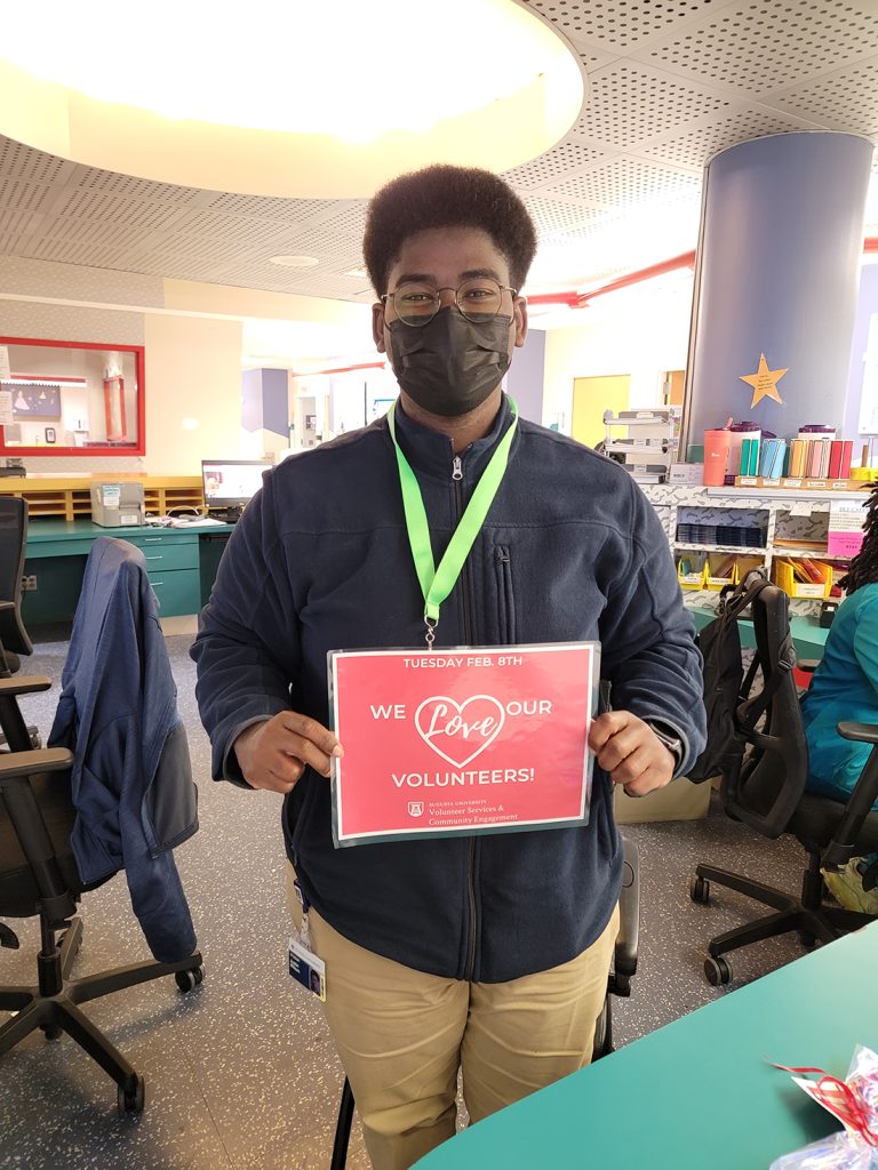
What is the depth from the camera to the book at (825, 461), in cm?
322.8
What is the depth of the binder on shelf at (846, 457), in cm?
319.7
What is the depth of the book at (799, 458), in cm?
328.7
